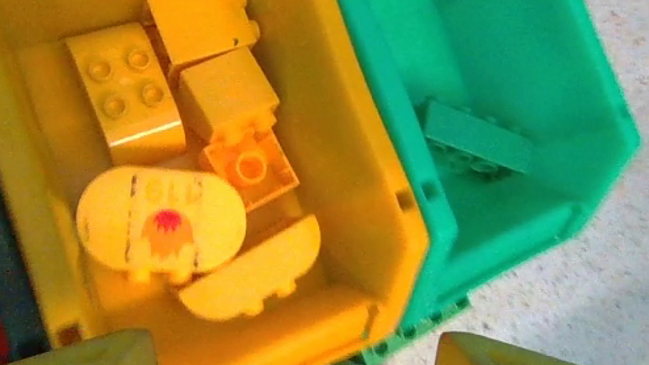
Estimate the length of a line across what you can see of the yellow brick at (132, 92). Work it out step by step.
Physical size ≈ 3.1 cm
Edge pixels: (93, 108), (165, 79)
Size in pixels = √((165 - 93)² + (108 - 79)²) = 78 px
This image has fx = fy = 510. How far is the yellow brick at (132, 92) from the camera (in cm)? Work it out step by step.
Distance from the camera = focal length × physical size / size in pixels = 510 × 3.1 / 78 = 20.3 cm
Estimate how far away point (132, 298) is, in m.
0.213
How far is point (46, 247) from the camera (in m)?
0.138
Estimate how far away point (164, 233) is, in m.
0.192
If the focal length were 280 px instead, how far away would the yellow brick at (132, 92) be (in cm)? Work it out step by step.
Distance from the camera = focal length × physical size / size in pixels = 280 × 3.1 / 78 = 11.1 cm
